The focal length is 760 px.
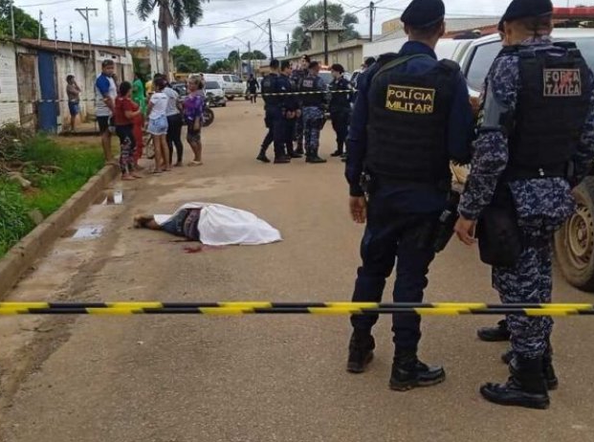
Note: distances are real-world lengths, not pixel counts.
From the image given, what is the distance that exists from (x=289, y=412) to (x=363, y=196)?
1.18m

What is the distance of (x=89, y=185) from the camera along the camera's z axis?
35.7 ft

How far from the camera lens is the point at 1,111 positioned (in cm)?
1590

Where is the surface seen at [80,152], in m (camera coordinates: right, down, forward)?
(-4.07, -1.29, 14.36)

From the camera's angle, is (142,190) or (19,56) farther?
(19,56)

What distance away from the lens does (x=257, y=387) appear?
159 inches

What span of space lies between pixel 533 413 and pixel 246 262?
3489mm

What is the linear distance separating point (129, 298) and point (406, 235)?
2720 mm

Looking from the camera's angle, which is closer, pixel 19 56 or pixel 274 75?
pixel 274 75

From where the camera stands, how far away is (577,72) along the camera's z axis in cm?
349

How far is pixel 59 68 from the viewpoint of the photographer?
23.0 meters

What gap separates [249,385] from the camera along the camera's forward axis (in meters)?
4.07

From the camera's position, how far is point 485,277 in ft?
19.7

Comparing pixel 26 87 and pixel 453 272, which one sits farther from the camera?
pixel 26 87

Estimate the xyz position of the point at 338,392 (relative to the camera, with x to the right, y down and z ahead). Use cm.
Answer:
(21, 88, 394)

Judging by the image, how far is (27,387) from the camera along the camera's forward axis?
418 cm

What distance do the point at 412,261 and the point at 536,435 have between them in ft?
3.32

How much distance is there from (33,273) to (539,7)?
16.2 feet

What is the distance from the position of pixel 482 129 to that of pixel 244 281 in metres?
3.07

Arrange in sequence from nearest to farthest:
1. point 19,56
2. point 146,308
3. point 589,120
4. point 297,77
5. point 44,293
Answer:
point 146,308 → point 589,120 → point 44,293 → point 297,77 → point 19,56

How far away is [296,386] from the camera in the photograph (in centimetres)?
404

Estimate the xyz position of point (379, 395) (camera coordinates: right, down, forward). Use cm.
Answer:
(42, 89, 389)

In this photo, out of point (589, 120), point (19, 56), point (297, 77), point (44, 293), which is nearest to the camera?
point (589, 120)
